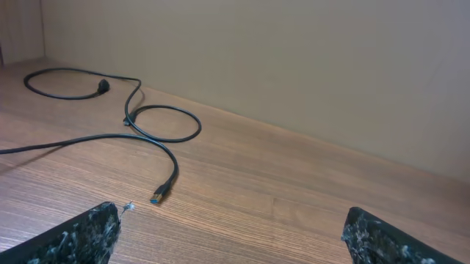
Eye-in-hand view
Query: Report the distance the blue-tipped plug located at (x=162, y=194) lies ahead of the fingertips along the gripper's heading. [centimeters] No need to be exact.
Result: 18 cm
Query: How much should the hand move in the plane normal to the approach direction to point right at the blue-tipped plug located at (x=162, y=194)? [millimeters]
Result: left 98 mm, then down 144 mm
